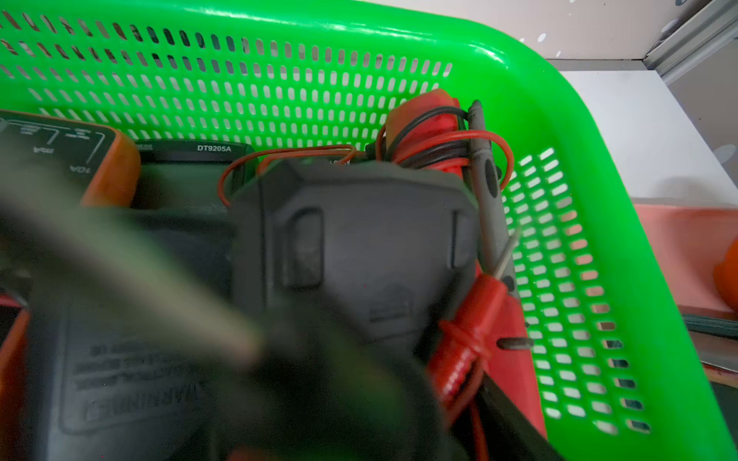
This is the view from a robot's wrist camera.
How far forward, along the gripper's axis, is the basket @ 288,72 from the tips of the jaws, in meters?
About 0.111 m.
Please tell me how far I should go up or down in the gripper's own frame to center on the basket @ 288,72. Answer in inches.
Up: 3.7 in.
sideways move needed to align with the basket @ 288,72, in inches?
Left: 1.8 in.
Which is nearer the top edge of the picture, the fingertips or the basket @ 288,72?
The basket @ 288,72.
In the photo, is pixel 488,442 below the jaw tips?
Yes.
